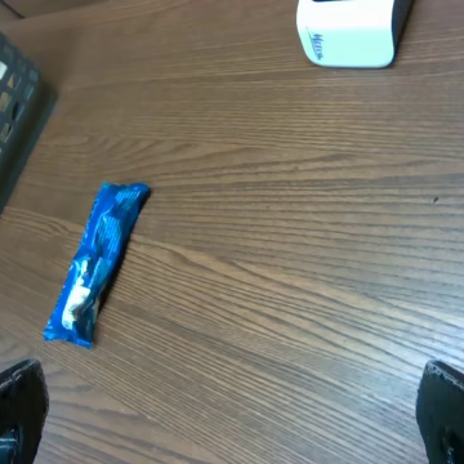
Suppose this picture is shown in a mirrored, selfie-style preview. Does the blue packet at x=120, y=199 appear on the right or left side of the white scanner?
Right
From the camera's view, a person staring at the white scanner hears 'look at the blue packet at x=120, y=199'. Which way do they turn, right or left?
Left
